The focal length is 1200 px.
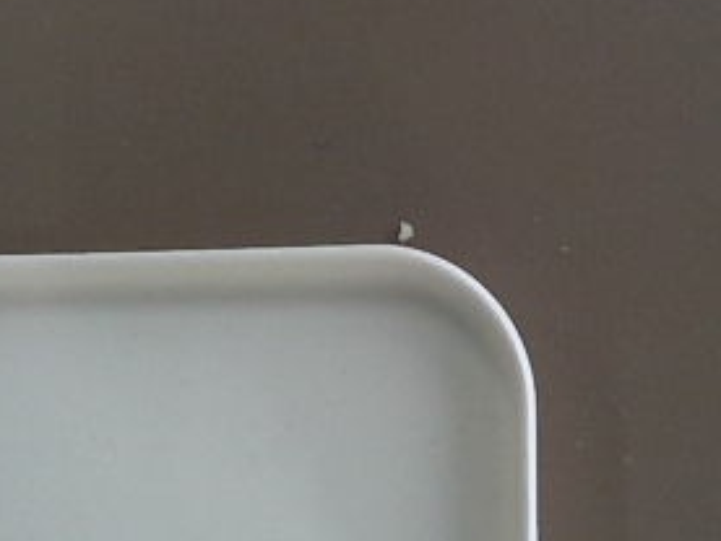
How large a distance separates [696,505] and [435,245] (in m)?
0.080

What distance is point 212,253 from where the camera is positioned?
0.914ft

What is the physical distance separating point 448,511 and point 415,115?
0.292 ft

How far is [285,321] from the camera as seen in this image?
27.8 centimetres

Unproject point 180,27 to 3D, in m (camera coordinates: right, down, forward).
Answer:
(-0.043, -0.059, 0.294)

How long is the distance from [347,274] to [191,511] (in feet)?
0.216

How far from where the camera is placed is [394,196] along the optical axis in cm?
27.5

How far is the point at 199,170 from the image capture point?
11.38 inches

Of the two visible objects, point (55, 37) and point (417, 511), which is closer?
point (417, 511)

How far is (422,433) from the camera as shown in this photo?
26.6 cm

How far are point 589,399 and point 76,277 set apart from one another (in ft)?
0.407

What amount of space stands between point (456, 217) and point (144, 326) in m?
0.079

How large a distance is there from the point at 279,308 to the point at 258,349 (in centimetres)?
1.1

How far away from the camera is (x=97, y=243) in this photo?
295mm

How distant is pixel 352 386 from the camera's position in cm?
27.2

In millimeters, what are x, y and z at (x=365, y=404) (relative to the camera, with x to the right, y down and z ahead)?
(1, 30, 271)

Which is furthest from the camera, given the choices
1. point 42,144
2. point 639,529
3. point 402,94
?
point 42,144

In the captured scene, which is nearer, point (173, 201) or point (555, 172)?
point (555, 172)

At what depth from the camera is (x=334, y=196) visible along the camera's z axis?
27.9cm

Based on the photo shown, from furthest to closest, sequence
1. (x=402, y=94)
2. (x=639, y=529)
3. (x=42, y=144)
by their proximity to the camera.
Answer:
(x=42, y=144)
(x=402, y=94)
(x=639, y=529)

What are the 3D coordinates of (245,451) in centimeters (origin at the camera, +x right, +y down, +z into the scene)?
(-2.6, 4.1, 27.8)

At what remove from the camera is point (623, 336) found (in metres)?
0.258

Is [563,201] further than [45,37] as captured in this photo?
No
